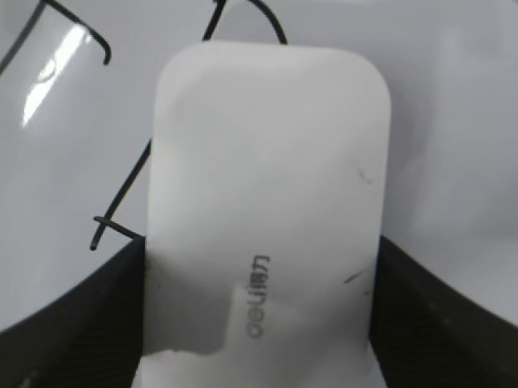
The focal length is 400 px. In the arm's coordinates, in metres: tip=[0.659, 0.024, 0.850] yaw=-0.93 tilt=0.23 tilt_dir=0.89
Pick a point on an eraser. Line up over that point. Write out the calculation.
Eraser: at (267, 203)
Going straight down, the gripper lands at: (257, 262)
Error right in the image ~ 0.003 m
Error up in the image ~ 0.023 m
Image right, in the arm's axes = (cos(yaw), sin(yaw)) = (cos(-0.93), sin(-0.93)) = (0.598, -0.802)
Image up, in the arm's axes = (-sin(yaw), cos(yaw)) = (0.802, 0.598)
Move = error right * image right + error up * image up = 0.003 * (0.598, -0.802) + 0.023 * (0.802, 0.598) = (0.020, 0.011) m
Target = tip + move = (0.659, 0.024) + (0.020, 0.011) = (0.679, 0.035) m
Length of the move = sqrt(0.020**2 + 0.011**2) = 0.023 m
Lined up to begin with (within 0.02 m)? 0.023 >= 0.02, so no
